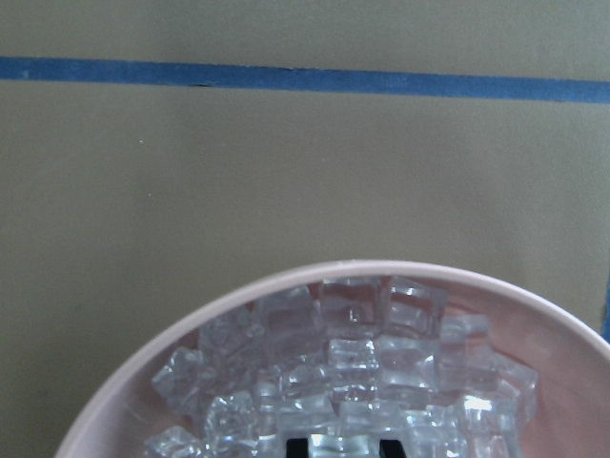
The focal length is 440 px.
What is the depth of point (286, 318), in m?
0.169
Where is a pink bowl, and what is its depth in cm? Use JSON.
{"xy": [532, 329], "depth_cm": 16.5}
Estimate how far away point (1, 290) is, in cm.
21.2
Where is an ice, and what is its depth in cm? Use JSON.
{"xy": [174, 443], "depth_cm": 17.9}
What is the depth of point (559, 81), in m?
0.211
